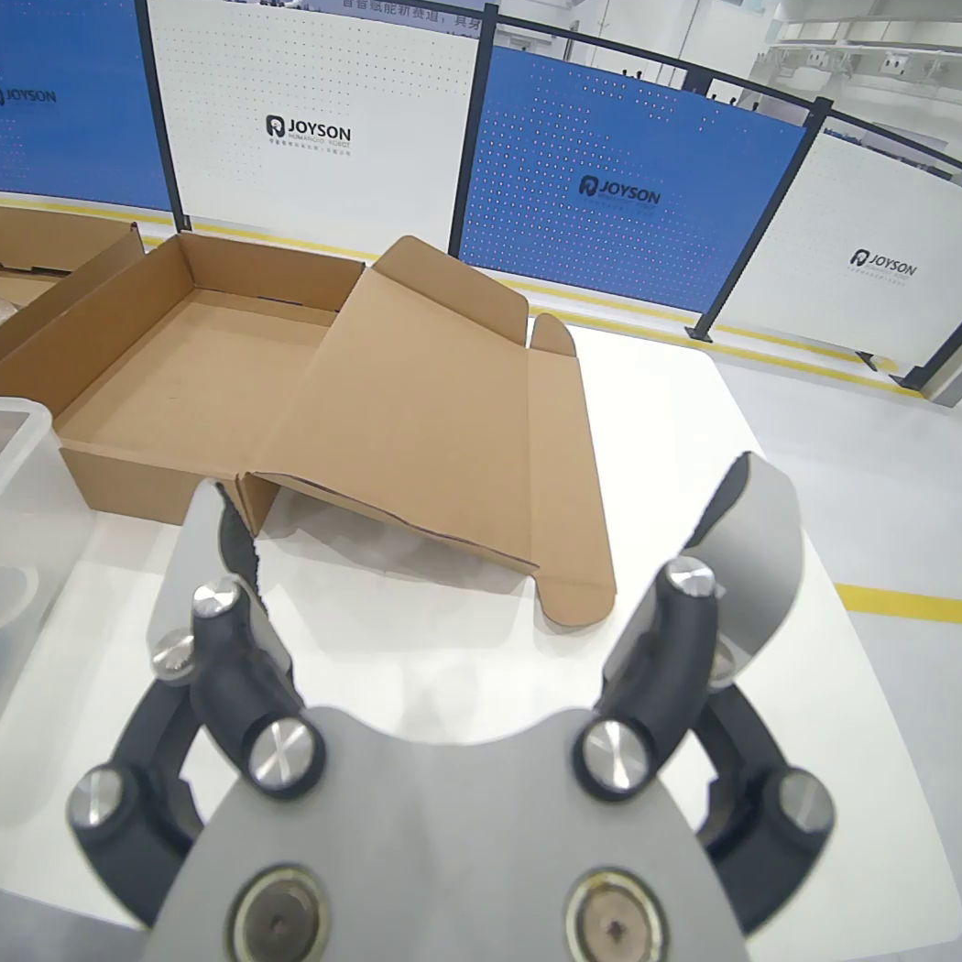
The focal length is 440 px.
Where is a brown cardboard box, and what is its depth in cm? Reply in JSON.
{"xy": [216, 358], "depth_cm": 42.9}
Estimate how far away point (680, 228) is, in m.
2.17
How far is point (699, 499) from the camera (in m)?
0.40
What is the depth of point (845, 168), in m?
1.85
